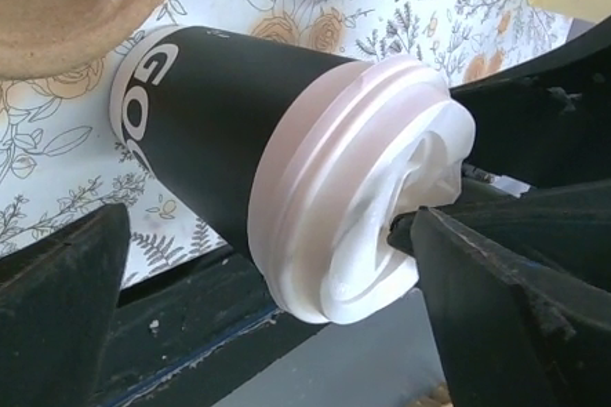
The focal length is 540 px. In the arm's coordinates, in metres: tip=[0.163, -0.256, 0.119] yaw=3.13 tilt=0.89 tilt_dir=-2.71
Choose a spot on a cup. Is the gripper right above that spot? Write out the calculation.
Cup: at (294, 149)
Spot straight below the gripper: (271, 220)
Error right in the image: about 0.008 m
Error up in the image: about 0.020 m
Image right, in the arm's axes = (cos(yaw), sin(yaw)) = (cos(3.13), sin(3.13)) = (-1.000, 0.012)
Image up, in the arm's axes = (-sin(yaw), cos(yaw)) = (-0.012, -1.000)
Move = error right * image right + error up * image up = 0.008 * (-1.000, 0.012) + 0.020 * (-0.012, -1.000) = (-0.008, -0.020) m
New position = tip + move = (0.163, -0.256) + (-0.008, -0.020) = (0.155, -0.276) m
Length of the move = sqrt((-0.008)^2 + (-0.020)^2) = 0.022 m
Lined up (within 0.02 m)? 0.022 >= 0.02, so no
